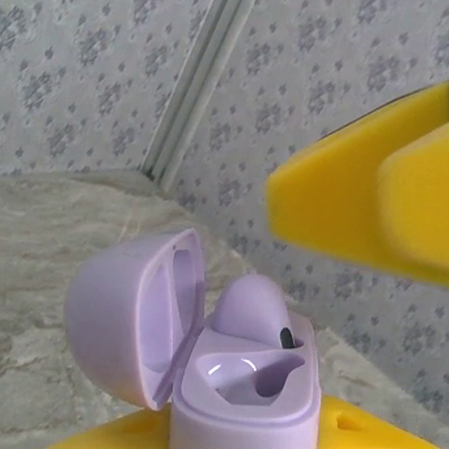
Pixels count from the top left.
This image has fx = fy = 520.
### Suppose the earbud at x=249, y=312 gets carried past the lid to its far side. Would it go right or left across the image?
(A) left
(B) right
A

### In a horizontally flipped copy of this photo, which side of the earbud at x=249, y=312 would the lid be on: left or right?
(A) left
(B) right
B

